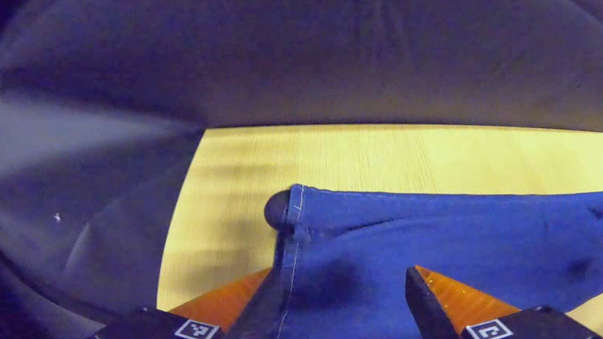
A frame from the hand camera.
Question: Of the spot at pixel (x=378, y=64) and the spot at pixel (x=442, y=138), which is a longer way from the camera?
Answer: It would be the spot at pixel (x=442, y=138).

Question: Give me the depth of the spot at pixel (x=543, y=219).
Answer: Estimated at 8.2 inches.

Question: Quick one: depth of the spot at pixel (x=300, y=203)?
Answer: The camera is 10.8 inches from the spot at pixel (x=300, y=203).

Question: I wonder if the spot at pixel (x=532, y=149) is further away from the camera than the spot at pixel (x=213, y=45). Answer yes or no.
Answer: yes

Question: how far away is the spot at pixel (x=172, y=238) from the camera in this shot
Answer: Maybe 10.8 inches.

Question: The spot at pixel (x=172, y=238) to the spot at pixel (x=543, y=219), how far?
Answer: About 18.5 inches, straight-line.

